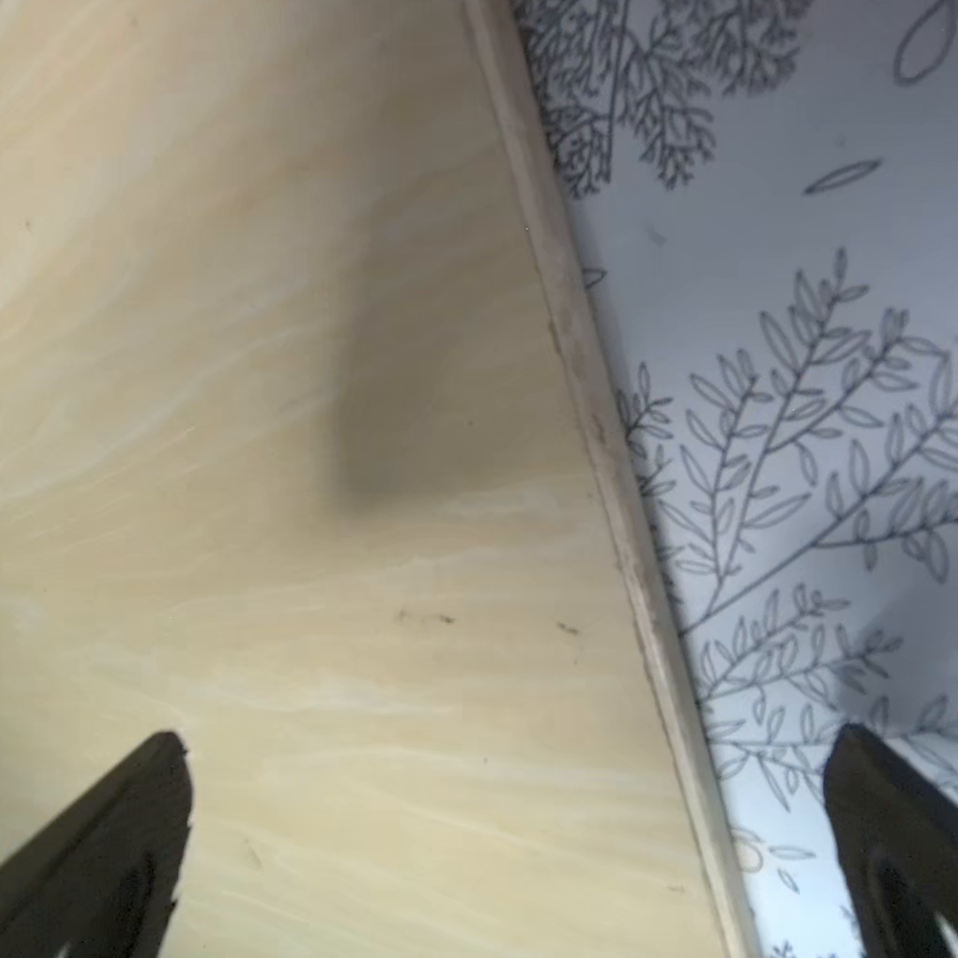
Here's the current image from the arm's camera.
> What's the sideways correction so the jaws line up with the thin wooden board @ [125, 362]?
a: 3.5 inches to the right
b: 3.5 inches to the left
b
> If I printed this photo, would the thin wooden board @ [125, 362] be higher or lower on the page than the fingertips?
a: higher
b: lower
a
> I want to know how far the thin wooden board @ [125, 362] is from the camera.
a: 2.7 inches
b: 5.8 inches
b
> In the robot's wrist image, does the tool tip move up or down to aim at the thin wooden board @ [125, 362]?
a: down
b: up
b
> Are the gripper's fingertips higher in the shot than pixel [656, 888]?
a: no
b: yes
b
